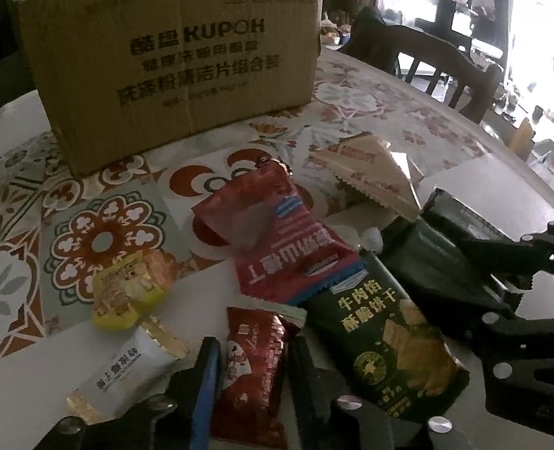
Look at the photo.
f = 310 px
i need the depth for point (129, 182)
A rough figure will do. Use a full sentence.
The range from the camera to point (129, 182) is 20 cm.
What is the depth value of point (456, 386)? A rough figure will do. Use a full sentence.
From where the picture was taken, point (456, 386) is about 10 cm away.
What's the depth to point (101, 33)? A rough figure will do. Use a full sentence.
The depth at point (101, 33) is 14 cm.
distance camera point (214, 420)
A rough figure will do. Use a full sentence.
Point (214, 420) lies at roughly 9 cm from the camera.
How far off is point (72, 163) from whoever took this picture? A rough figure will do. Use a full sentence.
The range from the camera to point (72, 163) is 19 cm.
